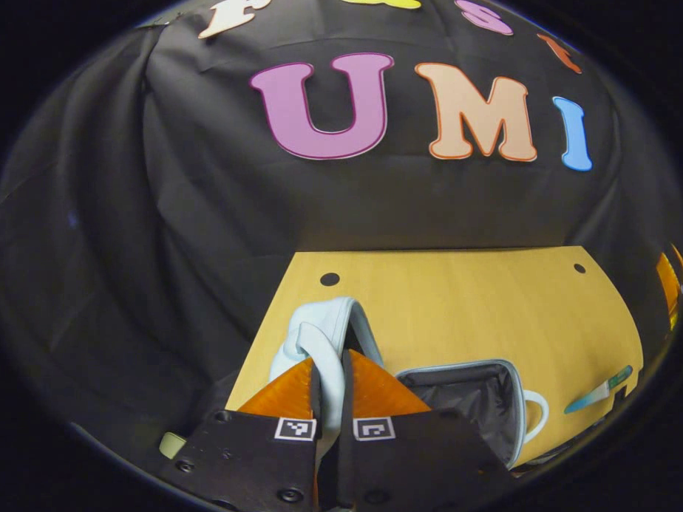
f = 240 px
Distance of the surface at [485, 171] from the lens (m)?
0.49 m
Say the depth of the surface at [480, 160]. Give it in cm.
47 cm
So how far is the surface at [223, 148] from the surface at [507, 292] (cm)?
84 cm
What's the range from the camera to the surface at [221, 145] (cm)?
48 cm
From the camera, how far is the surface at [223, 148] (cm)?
48 cm
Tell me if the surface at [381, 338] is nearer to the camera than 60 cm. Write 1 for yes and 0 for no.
1
